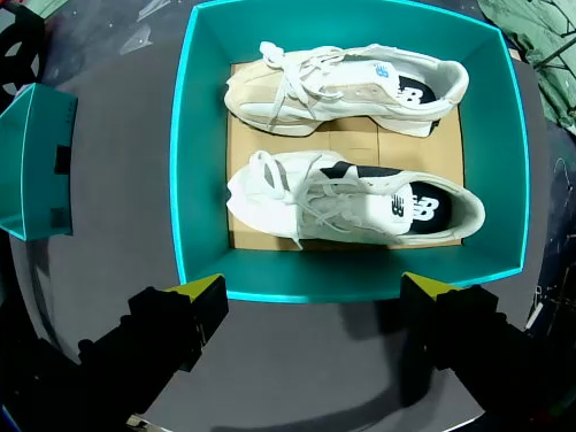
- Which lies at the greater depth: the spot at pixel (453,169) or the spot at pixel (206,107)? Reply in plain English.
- The more distant is the spot at pixel (453,169).
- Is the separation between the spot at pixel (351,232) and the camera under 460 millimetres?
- yep
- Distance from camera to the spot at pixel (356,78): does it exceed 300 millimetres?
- nope
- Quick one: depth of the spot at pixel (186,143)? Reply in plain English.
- It's about 212 millimetres away.
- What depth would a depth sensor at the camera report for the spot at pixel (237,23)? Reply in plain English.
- Its depth is about 212 millimetres.
